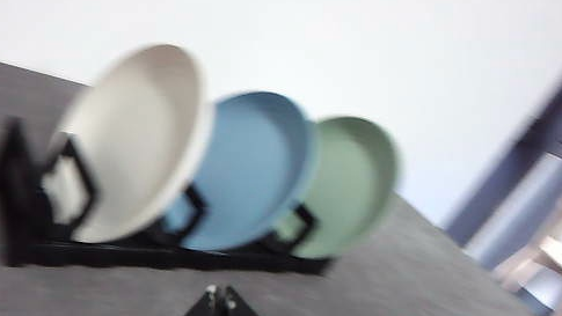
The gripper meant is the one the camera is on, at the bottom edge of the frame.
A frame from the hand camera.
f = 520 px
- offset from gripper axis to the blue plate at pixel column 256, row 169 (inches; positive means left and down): [-1.5, 3.8]
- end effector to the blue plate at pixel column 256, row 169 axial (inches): 16.7
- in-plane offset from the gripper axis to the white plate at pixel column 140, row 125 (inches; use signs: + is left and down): [3.1, 1.7]
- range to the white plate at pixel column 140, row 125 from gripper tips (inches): 16.1
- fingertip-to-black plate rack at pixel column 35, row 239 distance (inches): 13.9
